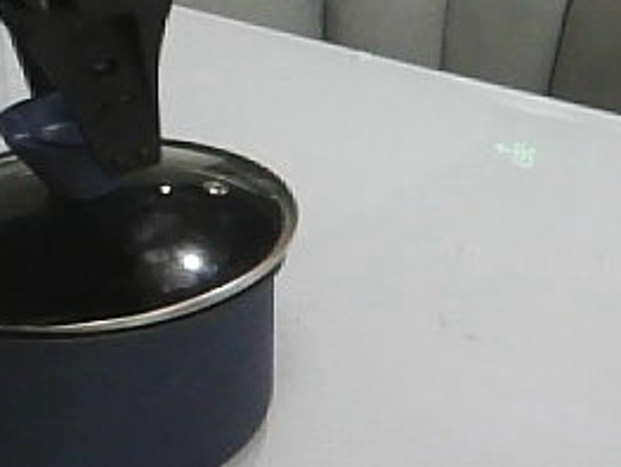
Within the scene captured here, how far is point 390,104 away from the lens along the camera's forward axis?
0.936 meters

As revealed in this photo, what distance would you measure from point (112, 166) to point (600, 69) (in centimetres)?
86.1

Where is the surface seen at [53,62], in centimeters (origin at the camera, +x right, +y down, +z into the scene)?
(-8.8, -5.9, 42.6)

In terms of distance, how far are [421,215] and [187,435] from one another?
1.063 feet

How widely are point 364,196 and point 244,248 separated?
10.75 inches

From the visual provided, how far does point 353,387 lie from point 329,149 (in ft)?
1.048

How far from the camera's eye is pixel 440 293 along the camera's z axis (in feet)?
2.128

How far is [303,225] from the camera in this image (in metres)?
0.730

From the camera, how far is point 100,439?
1.432 ft

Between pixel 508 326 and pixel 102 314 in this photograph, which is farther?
pixel 508 326

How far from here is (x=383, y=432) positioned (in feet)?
1.719

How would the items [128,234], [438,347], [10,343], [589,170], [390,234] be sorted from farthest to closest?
[589,170] > [390,234] > [438,347] > [128,234] > [10,343]

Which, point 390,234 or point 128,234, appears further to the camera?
point 390,234

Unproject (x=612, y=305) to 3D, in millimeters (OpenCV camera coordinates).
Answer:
(170, 41, 641)

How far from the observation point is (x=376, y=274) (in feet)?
2.193

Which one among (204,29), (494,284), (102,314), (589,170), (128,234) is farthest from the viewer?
(204,29)

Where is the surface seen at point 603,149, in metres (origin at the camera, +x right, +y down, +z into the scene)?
(0.221, -0.064, 0.862)

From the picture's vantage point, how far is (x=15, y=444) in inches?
17.29

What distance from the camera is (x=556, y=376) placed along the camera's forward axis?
570mm

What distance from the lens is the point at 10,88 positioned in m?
0.939

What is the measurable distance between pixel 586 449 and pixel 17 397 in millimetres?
245

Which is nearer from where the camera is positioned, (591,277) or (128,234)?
(128,234)

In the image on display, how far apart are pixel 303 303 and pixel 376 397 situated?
3.95 inches
